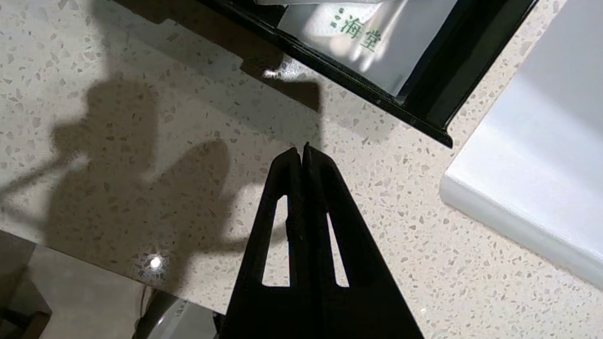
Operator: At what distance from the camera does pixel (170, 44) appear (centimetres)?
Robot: About 19.5cm.
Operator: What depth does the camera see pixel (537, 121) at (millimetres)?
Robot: About 420mm.
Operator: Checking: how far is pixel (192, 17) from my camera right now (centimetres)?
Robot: About 19.3cm.
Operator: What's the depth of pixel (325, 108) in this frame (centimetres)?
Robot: About 22.2cm.
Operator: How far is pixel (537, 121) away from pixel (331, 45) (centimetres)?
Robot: About 31.7cm.
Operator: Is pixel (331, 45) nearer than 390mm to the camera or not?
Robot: Yes.
